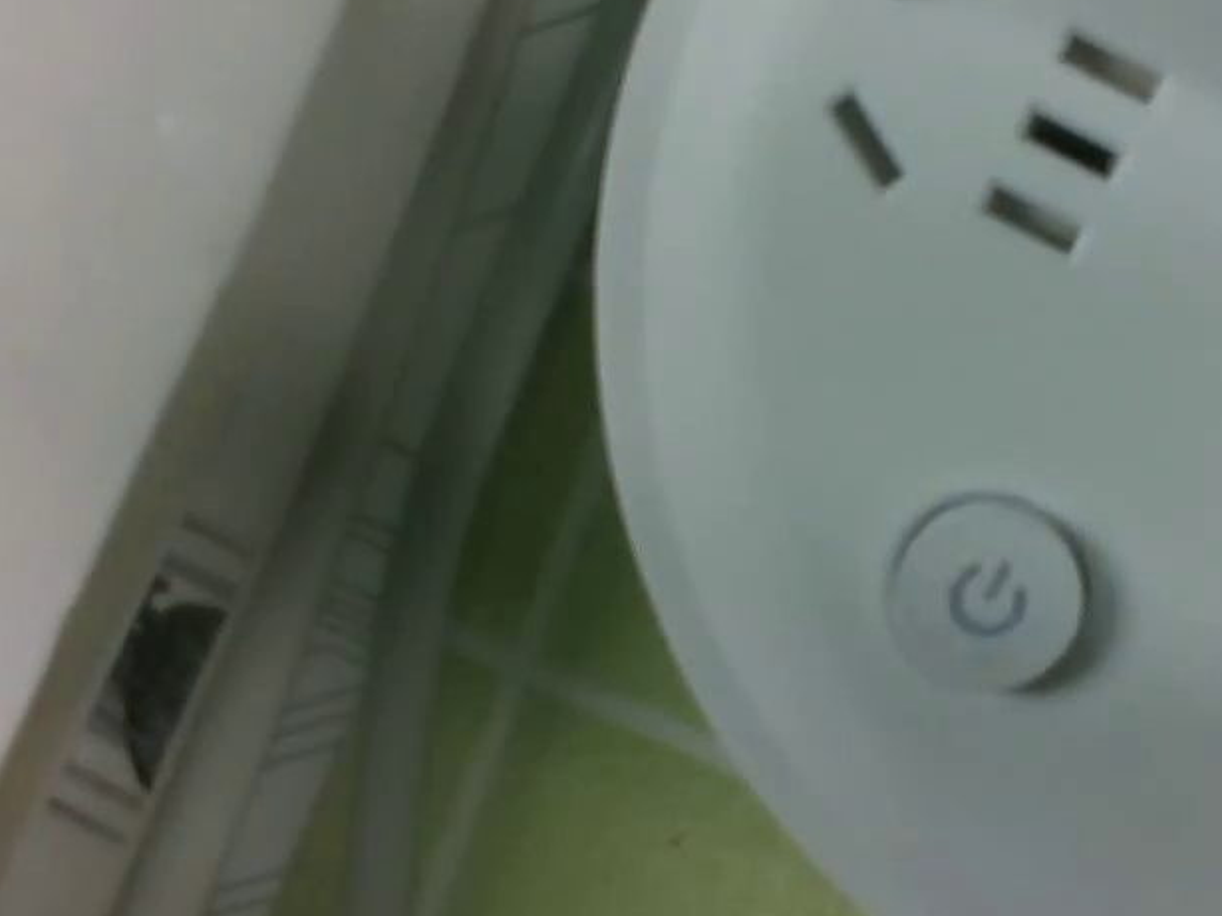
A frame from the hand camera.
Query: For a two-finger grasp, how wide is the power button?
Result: Roughly 16 millimetres.
